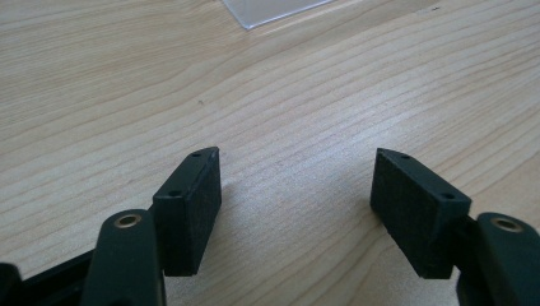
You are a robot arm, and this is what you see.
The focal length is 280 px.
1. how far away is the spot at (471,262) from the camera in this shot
2.7 inches
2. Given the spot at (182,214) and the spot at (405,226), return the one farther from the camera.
The spot at (405,226)
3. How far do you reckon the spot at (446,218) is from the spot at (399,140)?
3.9 inches
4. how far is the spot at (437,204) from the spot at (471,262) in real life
0.6 inches
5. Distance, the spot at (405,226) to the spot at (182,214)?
2.7 inches
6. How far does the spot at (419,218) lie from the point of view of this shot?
3.2 inches
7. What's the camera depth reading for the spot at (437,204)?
2.9 inches
